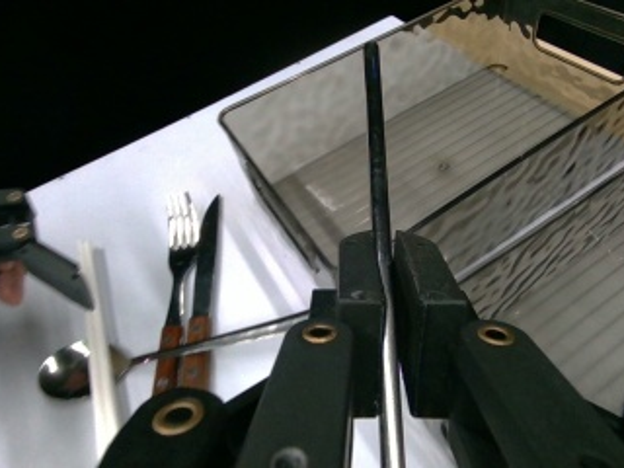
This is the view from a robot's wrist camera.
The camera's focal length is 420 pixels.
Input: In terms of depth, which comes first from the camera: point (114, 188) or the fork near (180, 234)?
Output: The fork near (180, 234).
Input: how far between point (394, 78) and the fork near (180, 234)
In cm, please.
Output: 21 centimetres.
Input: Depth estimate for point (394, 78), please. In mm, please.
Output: 333 millimetres.
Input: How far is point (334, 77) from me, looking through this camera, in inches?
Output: 12 inches.
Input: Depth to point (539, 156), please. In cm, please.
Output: 21 centimetres.
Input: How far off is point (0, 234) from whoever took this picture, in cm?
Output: 22 centimetres.
